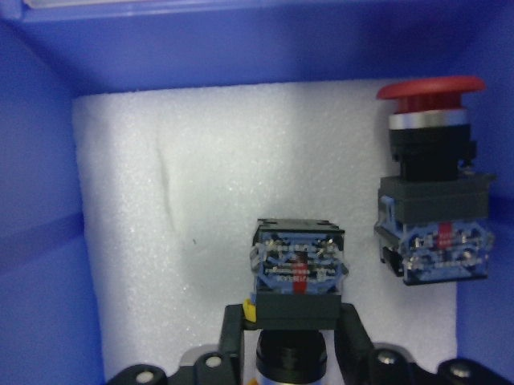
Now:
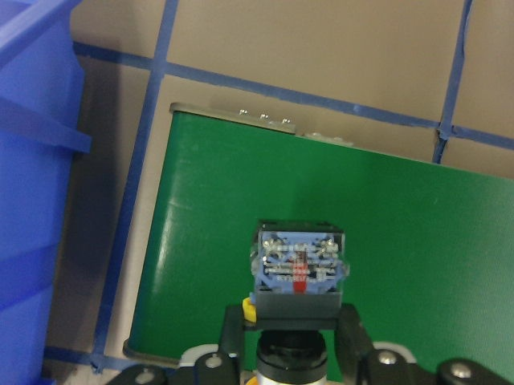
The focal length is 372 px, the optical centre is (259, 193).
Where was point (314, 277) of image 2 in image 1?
moved
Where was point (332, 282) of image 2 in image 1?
moved
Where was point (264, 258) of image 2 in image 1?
moved
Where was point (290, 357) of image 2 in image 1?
moved
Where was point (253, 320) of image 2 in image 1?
moved
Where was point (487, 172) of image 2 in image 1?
out of view
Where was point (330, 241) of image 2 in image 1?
moved
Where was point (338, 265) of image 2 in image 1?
moved
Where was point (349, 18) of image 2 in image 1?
out of view
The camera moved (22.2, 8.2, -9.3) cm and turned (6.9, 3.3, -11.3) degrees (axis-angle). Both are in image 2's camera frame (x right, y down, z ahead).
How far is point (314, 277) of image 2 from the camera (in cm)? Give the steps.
In image 1: it moved, so can't triangulate
Estimated depth ≈ 14.5 cm
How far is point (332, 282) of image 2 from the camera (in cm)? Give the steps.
In image 1: it moved, so can't triangulate
Estimated depth ≈ 14.5 cm
